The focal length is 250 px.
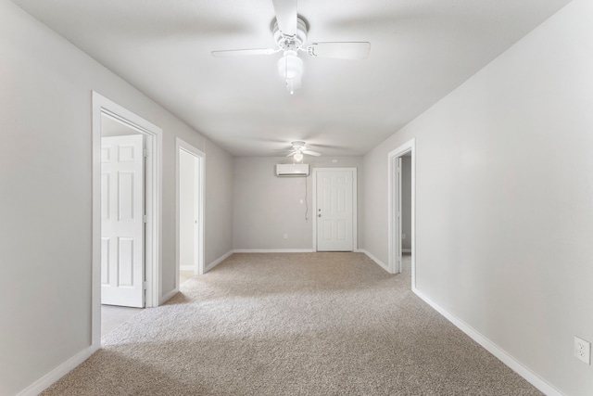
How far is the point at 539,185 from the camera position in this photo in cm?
162

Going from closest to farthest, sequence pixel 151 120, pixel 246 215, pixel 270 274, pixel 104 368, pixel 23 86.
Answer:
pixel 23 86 → pixel 104 368 → pixel 151 120 → pixel 270 274 → pixel 246 215

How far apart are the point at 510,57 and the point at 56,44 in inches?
126

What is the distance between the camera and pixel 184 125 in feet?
11.6

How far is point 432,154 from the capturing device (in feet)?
9.68

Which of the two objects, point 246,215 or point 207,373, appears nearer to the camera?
point 207,373

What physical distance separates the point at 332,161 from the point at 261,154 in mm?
1706

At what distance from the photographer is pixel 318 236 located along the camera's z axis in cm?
605

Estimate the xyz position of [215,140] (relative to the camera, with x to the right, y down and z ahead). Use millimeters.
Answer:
(-1462, -1036, 4496)

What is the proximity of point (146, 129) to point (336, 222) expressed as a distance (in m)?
4.46

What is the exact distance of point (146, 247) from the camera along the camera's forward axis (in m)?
2.89

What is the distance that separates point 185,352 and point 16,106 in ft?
6.64

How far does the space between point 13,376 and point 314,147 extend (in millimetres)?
4717

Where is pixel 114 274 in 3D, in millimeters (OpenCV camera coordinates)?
(-2132, 900, 2920)

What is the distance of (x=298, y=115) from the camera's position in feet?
10.6

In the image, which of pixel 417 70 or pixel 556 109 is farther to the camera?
pixel 417 70

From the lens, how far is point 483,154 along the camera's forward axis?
2123mm

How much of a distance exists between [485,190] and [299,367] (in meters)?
2.06

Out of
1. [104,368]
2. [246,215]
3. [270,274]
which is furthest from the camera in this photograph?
[246,215]

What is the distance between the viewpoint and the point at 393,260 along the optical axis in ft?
14.0

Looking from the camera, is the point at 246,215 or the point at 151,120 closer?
the point at 151,120

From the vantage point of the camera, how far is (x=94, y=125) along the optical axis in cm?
200

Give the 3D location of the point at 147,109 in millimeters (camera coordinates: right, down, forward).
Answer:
(-1610, -953, 2699)
